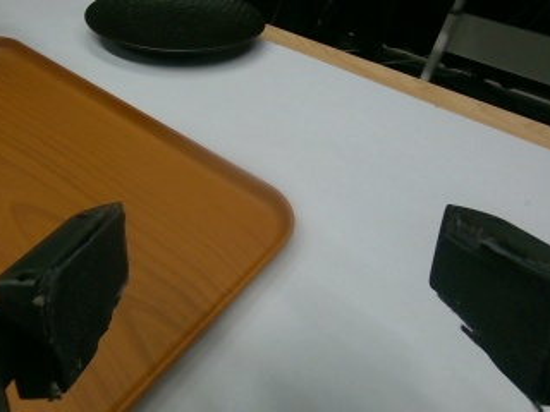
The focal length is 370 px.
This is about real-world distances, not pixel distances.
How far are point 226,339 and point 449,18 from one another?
171.9cm

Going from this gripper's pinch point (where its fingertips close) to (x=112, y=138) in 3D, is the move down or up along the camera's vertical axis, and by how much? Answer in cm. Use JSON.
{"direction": "up", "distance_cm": 6.0}

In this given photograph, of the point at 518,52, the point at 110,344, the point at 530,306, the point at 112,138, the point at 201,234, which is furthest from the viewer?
the point at 518,52

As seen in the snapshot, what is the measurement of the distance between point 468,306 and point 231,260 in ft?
0.502

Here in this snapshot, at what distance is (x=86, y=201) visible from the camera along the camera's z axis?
23.6 centimetres

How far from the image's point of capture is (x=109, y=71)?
14.23 inches

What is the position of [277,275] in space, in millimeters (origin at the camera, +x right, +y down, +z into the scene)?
(1, 41, 222)

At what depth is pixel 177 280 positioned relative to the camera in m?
0.206

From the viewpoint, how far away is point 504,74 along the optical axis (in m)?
1.843

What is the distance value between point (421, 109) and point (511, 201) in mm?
132

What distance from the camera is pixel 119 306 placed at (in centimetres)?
18.9

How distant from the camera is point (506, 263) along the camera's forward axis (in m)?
0.075

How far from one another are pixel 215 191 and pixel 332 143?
0.392 feet

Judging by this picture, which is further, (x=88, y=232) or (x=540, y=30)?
(x=540, y=30)

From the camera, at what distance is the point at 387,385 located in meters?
0.187

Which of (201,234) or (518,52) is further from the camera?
(518,52)

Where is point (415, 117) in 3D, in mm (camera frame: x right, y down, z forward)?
(134, -86, 374)

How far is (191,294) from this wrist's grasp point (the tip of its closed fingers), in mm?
107

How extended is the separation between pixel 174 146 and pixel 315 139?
0.394 ft

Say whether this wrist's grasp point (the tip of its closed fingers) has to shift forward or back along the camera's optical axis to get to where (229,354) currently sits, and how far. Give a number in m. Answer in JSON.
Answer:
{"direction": "forward", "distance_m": 0.071}

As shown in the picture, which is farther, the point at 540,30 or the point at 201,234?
the point at 540,30

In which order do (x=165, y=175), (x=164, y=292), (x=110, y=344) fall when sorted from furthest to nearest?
(x=165, y=175)
(x=164, y=292)
(x=110, y=344)

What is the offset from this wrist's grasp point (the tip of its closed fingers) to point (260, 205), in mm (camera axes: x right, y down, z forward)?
(-9, -7, 143)

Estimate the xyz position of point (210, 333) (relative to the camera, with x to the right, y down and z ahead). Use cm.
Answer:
(-3.3, 6.6, 19.0)

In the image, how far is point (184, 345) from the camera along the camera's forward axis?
0.172 metres

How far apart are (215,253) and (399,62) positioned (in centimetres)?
183.1

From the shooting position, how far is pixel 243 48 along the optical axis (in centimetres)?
43.6
